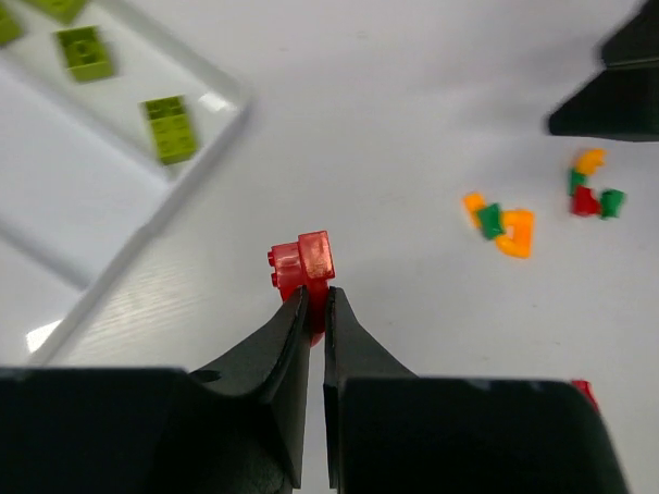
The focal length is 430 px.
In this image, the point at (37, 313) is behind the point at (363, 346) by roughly 8.5 inches.
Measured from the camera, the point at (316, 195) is 14.9 inches away.
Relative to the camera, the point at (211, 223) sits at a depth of 13.8 inches.
